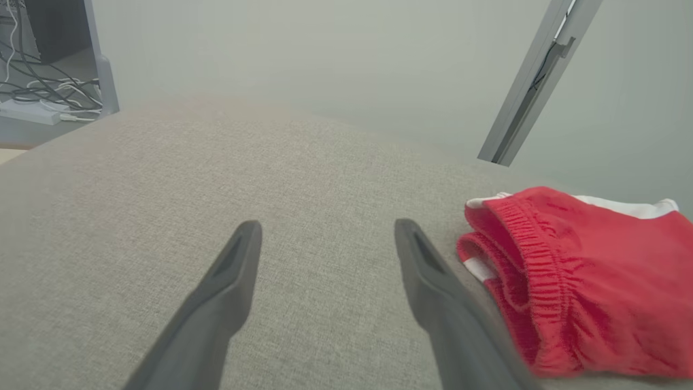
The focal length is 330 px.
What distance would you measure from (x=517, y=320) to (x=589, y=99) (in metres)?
0.567

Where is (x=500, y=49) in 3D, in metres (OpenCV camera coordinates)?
(0.267, -0.253, 0.582)

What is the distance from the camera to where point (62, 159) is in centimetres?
27.3

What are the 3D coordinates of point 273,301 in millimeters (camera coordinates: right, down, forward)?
(-42, 61, 193)

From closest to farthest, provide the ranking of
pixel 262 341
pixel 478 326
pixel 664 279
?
pixel 478 326, pixel 262 341, pixel 664 279

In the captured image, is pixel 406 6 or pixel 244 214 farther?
pixel 406 6

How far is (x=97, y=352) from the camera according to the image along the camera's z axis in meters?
0.155

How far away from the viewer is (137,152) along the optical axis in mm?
294

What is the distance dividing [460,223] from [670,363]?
146 mm

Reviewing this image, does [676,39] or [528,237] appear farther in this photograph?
[676,39]

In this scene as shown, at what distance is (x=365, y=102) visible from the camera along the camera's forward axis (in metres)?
0.696

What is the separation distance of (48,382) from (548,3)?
71.6cm

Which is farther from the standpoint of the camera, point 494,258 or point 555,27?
point 555,27

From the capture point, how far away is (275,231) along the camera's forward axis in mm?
236

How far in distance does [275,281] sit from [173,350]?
0.145 metres

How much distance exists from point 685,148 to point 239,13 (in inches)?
34.10

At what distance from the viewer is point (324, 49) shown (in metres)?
0.655

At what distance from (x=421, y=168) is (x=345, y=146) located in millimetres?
85

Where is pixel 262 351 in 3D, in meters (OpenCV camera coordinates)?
(-0.043, 0.079, 0.170)

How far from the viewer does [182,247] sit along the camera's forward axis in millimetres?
212

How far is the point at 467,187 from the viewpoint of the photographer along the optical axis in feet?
1.117

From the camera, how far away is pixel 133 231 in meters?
0.217

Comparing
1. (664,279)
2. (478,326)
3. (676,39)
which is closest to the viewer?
(478,326)
